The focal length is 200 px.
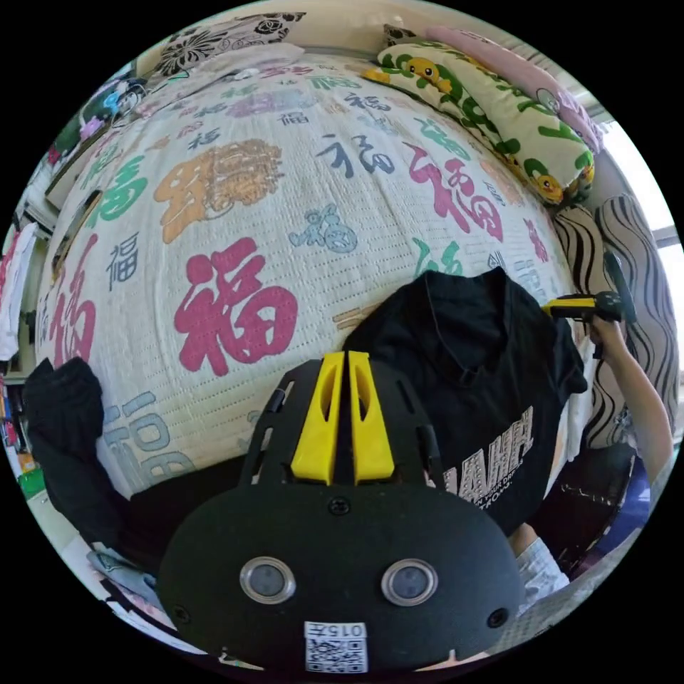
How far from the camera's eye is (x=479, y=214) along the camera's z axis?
25.5cm

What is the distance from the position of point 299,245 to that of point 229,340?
4.65 inches

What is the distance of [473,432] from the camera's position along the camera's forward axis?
0.22 metres

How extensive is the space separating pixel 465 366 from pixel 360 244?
18.6cm

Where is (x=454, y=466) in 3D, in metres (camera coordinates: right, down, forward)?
(0.148, 0.156, 0.215)

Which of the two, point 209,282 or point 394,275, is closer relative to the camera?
point 209,282

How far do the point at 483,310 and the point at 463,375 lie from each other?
9.5 centimetres

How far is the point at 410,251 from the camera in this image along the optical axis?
0.697ft

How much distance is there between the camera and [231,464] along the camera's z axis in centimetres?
15.9

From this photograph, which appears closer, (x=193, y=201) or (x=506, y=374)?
(x=193, y=201)

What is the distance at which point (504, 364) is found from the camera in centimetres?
23.2

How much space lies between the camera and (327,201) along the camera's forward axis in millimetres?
195

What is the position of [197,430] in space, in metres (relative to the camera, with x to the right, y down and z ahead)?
(-0.146, 0.081, 0.158)

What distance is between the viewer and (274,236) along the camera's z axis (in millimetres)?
183

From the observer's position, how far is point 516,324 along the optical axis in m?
0.24

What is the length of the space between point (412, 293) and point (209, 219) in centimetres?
23.9

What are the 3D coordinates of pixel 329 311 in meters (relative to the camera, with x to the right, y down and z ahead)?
(-0.014, -0.037, 0.191)

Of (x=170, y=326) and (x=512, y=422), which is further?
(x=512, y=422)

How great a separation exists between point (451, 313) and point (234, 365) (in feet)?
0.77

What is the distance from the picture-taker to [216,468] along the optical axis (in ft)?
0.51

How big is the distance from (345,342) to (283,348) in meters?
0.06
